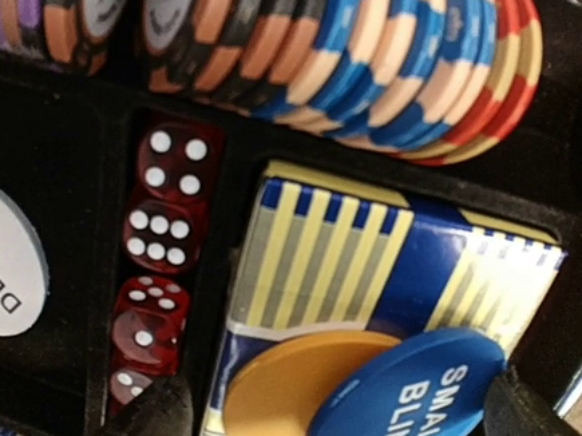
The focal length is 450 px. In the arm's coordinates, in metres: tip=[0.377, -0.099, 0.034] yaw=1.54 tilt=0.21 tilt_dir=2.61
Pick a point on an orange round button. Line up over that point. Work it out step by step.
Orange round button: at (276, 393)
Spot straight below the gripper: (337, 402)
Error right in the image ~ -0.013 m
Error up in the image ~ 0.010 m
Image right, in the arm's axes = (cos(yaw), sin(yaw)) = (cos(1.54), sin(1.54)) = (0.031, 1.000)
Image up, in the arm's axes = (-sin(yaw), cos(yaw)) = (-1.000, 0.031)
Move = error right * image right + error up * image up = -0.013 * (0.031, 1.000) + 0.010 * (-1.000, 0.031) = (-0.010, -0.013) m
Goal = tip + move = (0.377, -0.099) + (-0.010, -0.013) = (0.367, -0.112) m
Length of the move = sqrt((-0.010)**2 + (-0.013)**2) = 0.016 m
Already lined up (within 0.02 m)? 0.016 < 0.02, so yes
